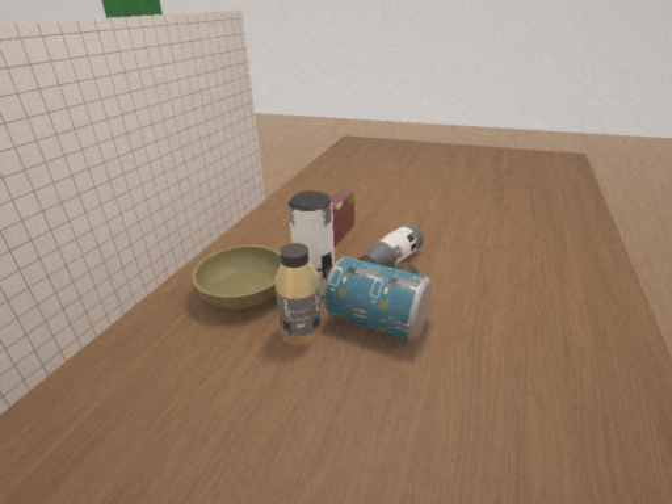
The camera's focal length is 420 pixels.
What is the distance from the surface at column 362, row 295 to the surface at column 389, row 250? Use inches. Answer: 5.5
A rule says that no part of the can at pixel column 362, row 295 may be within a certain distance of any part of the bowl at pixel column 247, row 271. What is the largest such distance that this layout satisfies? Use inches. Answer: 2.7
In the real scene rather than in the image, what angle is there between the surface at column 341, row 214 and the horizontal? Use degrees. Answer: 90
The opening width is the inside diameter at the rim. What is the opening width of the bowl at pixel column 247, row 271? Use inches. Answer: 4.5
